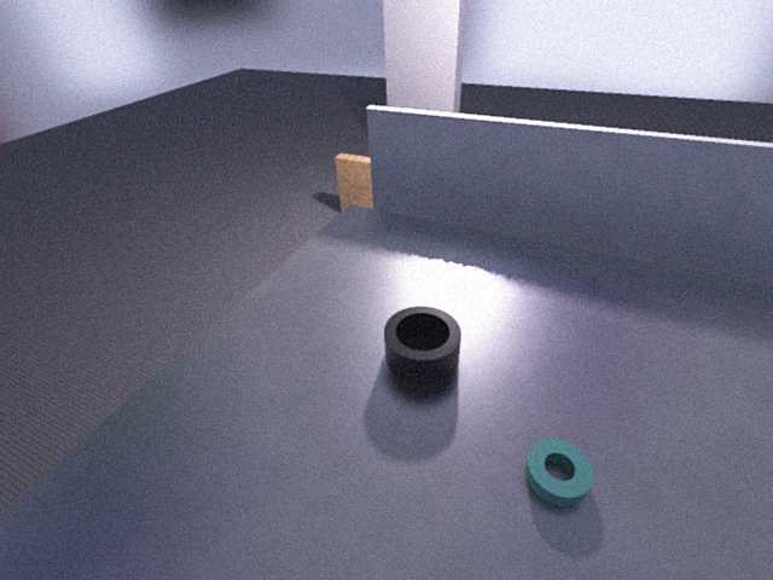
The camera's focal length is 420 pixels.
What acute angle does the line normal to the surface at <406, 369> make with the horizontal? 0 degrees
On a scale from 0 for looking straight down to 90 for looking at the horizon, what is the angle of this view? 51 degrees
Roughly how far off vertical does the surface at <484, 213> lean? 0 degrees
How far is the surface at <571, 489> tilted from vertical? 89 degrees
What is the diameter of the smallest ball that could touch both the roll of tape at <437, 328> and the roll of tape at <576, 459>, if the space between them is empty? 14 centimeters
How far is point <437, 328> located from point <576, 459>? 25 centimeters
